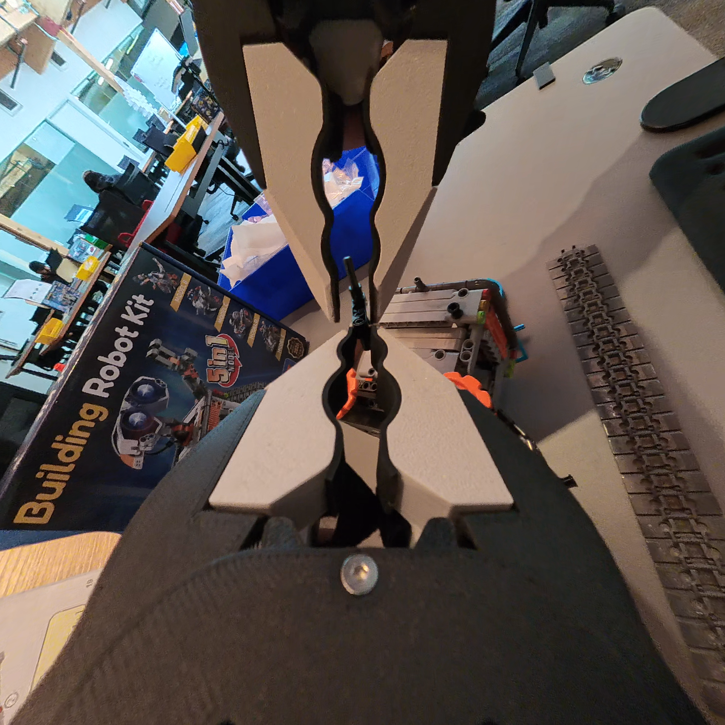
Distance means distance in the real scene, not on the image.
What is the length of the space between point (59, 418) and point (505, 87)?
230.3cm

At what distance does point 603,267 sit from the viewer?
25.9cm

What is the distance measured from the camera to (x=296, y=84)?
0.10m

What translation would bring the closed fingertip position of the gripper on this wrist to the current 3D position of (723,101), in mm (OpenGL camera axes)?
(302, 203, -103)

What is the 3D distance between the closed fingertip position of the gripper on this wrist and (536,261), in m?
0.24

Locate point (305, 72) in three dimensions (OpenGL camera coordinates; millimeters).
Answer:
(-19, 96, -101)

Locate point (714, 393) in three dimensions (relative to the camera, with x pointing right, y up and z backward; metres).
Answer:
(0.222, -0.019, -0.192)

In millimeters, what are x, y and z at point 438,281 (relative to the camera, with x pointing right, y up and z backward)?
(91, 97, -363)

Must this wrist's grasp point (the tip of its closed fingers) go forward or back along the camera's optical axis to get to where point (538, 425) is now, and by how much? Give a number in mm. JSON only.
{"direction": "forward", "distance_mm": 90}

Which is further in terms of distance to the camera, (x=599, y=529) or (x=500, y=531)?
(x=599, y=529)

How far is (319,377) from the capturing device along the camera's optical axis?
100 millimetres

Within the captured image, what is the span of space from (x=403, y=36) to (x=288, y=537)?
14.9 cm

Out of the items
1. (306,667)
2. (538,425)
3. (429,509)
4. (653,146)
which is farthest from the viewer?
(653,146)

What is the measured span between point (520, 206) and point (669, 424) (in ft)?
0.84

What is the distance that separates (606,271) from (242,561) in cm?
32.5

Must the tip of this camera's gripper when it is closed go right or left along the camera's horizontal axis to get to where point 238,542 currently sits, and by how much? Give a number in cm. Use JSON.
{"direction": "left", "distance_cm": 2.3}

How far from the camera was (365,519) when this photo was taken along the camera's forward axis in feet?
0.92

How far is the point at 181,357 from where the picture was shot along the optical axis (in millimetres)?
313

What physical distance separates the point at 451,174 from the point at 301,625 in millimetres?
509

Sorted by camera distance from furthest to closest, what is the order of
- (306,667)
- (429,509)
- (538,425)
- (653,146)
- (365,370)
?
1. (653,146)
2. (538,425)
3. (365,370)
4. (429,509)
5. (306,667)

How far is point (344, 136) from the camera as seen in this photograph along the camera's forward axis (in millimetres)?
139

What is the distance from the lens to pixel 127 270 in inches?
11.48

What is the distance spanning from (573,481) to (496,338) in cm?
11.3

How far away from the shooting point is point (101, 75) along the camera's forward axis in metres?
4.99

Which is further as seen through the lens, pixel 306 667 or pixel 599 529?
pixel 599 529

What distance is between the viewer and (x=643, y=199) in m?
0.27

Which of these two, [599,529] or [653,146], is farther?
[653,146]
